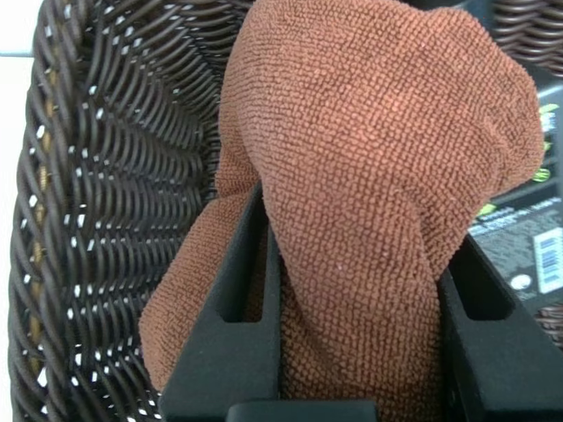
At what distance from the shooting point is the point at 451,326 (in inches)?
3.14

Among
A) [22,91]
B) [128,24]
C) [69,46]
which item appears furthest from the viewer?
[22,91]

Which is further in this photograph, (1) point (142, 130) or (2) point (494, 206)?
(1) point (142, 130)

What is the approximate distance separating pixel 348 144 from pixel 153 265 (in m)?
0.137

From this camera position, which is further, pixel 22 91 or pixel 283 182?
pixel 22 91

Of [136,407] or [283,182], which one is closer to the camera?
[283,182]

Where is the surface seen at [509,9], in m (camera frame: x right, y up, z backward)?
(0.088, 0.077, -0.162)

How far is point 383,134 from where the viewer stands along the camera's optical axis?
0.078 metres

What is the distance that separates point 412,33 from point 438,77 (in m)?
0.010

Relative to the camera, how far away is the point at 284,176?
0.271 feet

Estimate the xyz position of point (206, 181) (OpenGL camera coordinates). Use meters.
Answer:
(-0.039, 0.015, -0.232)

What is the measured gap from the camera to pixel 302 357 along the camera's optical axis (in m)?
0.083

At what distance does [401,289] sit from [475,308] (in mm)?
20

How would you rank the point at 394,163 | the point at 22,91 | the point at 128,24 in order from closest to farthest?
the point at 394,163 → the point at 128,24 → the point at 22,91

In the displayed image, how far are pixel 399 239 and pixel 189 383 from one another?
0.139 ft

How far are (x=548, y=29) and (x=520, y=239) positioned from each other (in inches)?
3.50

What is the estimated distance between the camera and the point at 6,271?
25.1 centimetres

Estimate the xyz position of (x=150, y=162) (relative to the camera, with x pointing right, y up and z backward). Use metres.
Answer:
(-0.055, 0.021, -0.192)

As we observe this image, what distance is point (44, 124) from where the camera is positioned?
0.146 m

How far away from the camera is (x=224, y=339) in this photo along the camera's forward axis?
0.252ft

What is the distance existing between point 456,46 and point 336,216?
0.042 metres

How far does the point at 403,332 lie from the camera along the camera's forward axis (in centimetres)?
8.0

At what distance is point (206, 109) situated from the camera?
23.0cm
